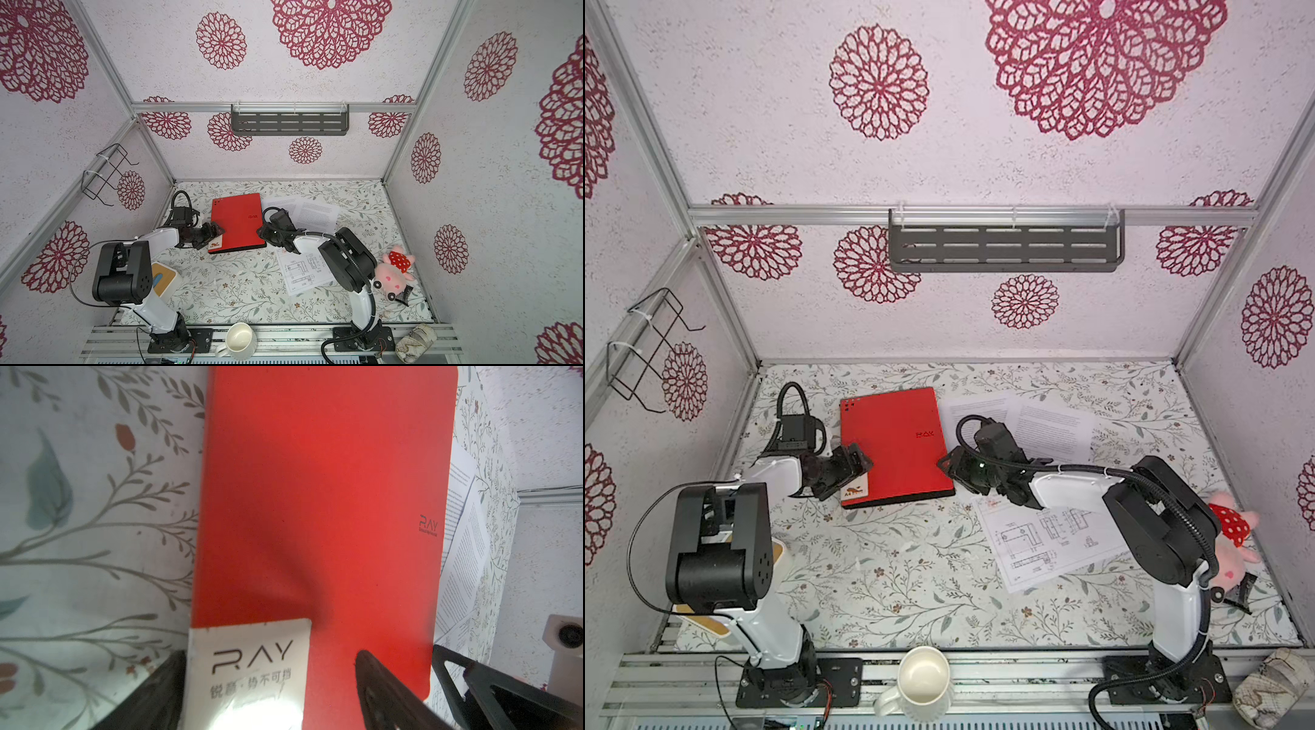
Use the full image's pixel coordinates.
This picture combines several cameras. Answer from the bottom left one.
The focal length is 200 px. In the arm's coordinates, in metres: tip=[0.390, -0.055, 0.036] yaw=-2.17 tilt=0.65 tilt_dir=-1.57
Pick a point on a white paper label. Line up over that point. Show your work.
White paper label: pixel (249, 662)
Going straight down, the gripper lands at: (272, 664)
Error right in the image ≈ -0.012 m
Error up in the image ≈ 0.005 m
Image right, in the arm's axes = (cos(yaw), sin(yaw)) = (cos(-2.17), sin(-2.17)) = (-0.564, -0.826)
Image up, in the arm's axes = (-sin(yaw), cos(yaw)) = (0.826, -0.564)
Move = error right * image right + error up * image up = -0.012 * (-0.564, -0.826) + 0.005 * (0.826, -0.564) = (0.011, 0.007) m
Goal = tip + move = (0.390, -0.055) + (0.011, 0.007) = (0.401, -0.048) m
Distance to move = sqrt(0.011^2 + 0.007^2) = 0.013 m
Lined up before moving (within 0.02 m)? 0.013 < 0.02, so yes
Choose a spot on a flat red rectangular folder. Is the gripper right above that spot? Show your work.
Flat red rectangular folder: pixel (315, 492)
Going straight down, the gripper lands at: (272, 664)
Error right in the image ≈ 0.028 m
Error up in the image ≈ 0.075 m
Image right, in the arm's axes = (cos(yaw), sin(yaw)) = (cos(-2.17), sin(-2.17)) = (-0.564, -0.826)
Image up, in the arm's axes = (-sin(yaw), cos(yaw)) = (0.826, -0.564)
Move = error right * image right + error up * image up = 0.028 * (-0.564, -0.826) + 0.075 * (0.826, -0.564) = (0.046, -0.065) m
Goal = tip + move = (0.390, -0.055) + (0.046, -0.065) = (0.436, -0.120) m
Distance to move = sqrt(0.046^2 + (-0.065)^2) = 0.080 m
Lined up (within 0.02 m)? 0.080 >= 0.02, so no
